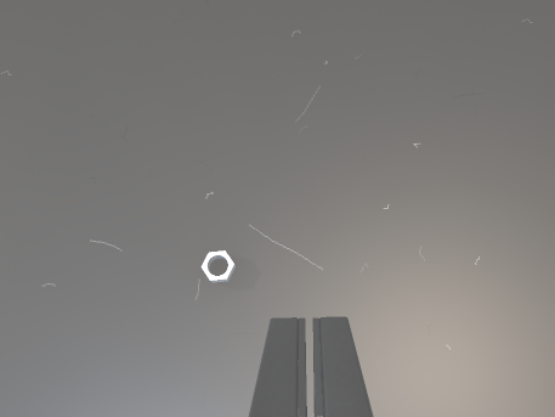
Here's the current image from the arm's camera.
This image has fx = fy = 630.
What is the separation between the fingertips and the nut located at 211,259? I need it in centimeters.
11.8 centimeters
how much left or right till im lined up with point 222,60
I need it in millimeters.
left: 32 millimeters
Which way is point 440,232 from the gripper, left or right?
right
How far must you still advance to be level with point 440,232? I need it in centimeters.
11.7 centimeters
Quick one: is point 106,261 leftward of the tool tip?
yes
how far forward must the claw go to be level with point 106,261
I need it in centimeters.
11.1 centimeters
